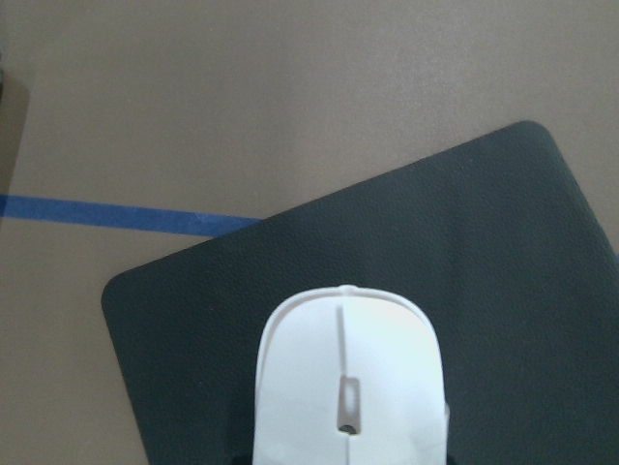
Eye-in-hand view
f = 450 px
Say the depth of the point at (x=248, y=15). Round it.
~21 cm.
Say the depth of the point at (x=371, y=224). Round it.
~19 cm.
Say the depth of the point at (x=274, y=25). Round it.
~21 cm.
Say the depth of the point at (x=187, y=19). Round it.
~21 cm.
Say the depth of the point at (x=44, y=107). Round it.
~21 cm.
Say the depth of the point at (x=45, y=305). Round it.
~19 cm.
